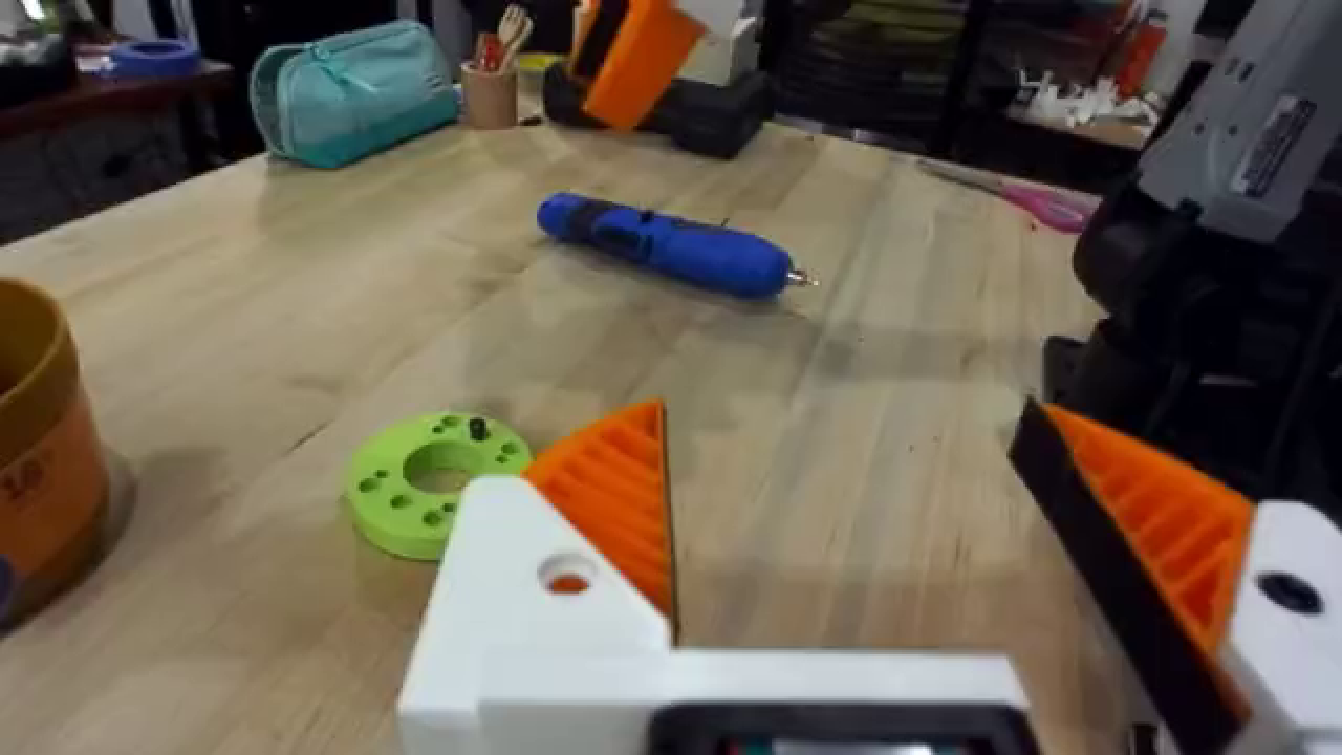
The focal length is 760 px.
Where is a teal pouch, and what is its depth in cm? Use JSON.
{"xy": [347, 95], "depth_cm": 69.2}
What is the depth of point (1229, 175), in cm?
33.2
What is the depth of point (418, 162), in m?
0.734
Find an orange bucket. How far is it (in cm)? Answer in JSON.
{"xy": [32, 472], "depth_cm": 27.2}
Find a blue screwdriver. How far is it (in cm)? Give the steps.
Location: (661, 235)
Endpoints: (537, 213), (805, 280)
Span in pixels = sqrt((805 - 537)^2 + (280 - 213)^2) = 276 px
Actual span ≈ 22.2 cm
Depth = focal length * actual span / span in pixels = 760 * 22.2 / 276 = 61.1 cm
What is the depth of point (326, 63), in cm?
67.9
